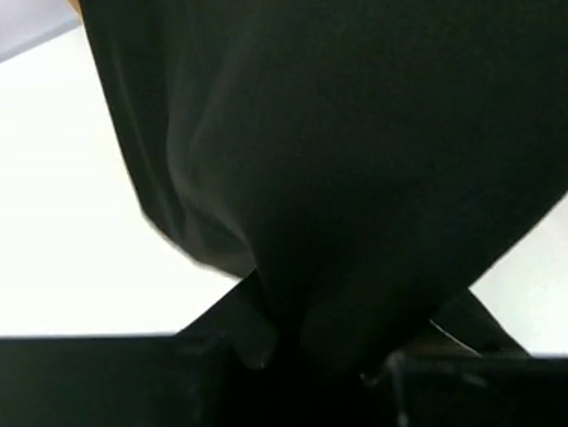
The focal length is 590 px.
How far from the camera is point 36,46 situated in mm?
648

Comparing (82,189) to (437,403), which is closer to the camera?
(437,403)

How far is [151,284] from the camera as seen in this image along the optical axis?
0.50 m

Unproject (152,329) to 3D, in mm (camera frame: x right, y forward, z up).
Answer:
(-103, 483, -91)

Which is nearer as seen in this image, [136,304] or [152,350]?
[152,350]

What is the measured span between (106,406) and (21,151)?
2.004ft

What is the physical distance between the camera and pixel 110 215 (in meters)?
0.54

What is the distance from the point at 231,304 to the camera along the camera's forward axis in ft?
0.31

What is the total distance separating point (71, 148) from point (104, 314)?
0.573 feet

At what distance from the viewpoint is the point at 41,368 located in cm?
3.6

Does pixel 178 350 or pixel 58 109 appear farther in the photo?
pixel 58 109

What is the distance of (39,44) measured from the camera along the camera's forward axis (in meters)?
0.65

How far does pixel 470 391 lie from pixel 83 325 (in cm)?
50.4

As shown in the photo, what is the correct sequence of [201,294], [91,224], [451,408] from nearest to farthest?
[451,408] < [201,294] < [91,224]

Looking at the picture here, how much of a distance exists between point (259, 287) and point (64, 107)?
559mm

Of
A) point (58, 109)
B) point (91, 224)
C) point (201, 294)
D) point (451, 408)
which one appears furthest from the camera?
point (58, 109)

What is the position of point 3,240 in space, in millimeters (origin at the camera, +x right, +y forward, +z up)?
(-254, 550, -24)

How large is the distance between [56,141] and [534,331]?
460 millimetres

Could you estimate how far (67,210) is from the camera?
1.798ft

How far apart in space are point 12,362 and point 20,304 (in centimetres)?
53.1

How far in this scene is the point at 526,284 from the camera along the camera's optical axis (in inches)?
16.92

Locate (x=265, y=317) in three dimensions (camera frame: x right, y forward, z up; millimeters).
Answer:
(-3, 87, -15)

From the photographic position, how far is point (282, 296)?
0.09 m
